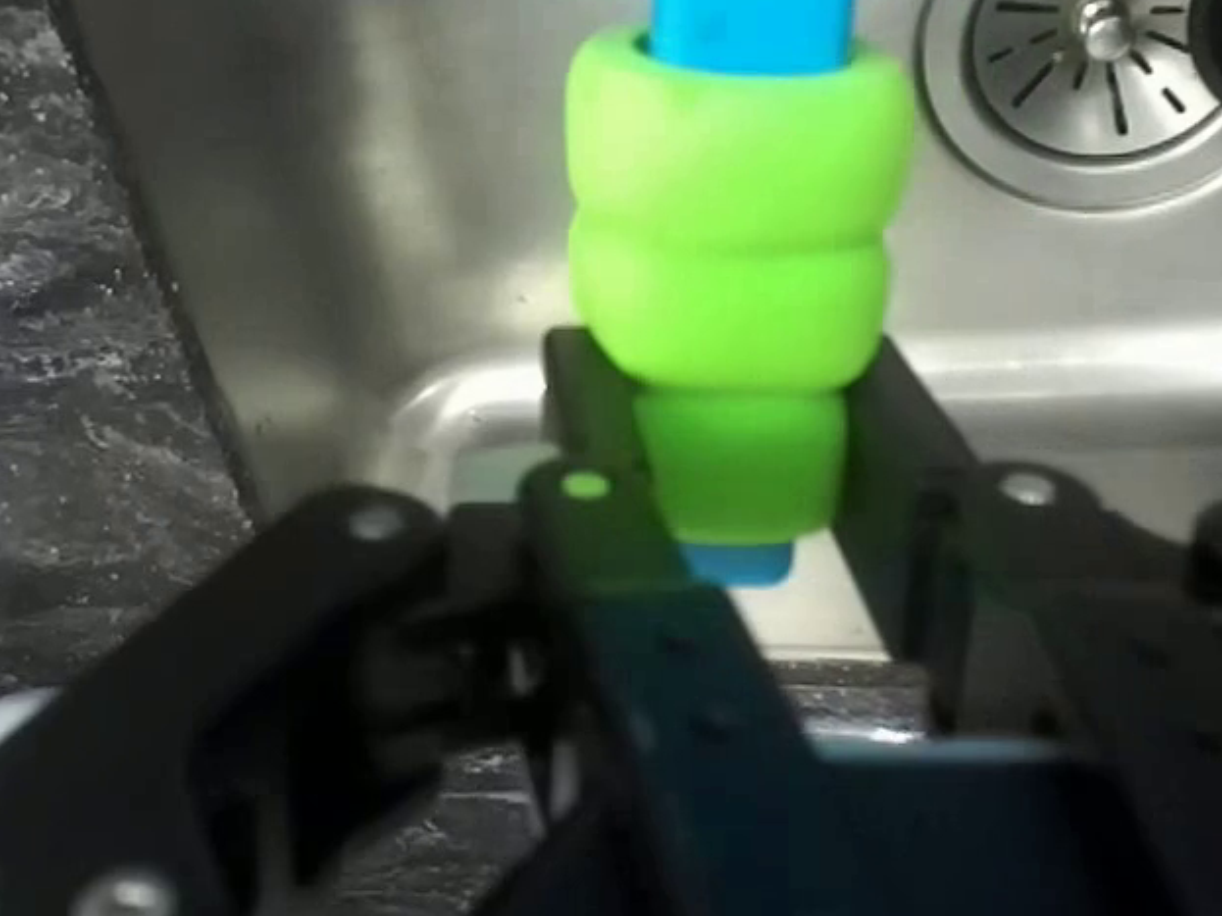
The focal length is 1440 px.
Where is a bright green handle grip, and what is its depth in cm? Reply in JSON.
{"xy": [740, 169], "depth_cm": 14.7}
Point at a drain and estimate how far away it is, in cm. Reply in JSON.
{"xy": [1071, 101], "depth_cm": 47.0}
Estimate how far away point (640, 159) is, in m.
0.15
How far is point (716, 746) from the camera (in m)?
0.09
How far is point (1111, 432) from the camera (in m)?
0.49
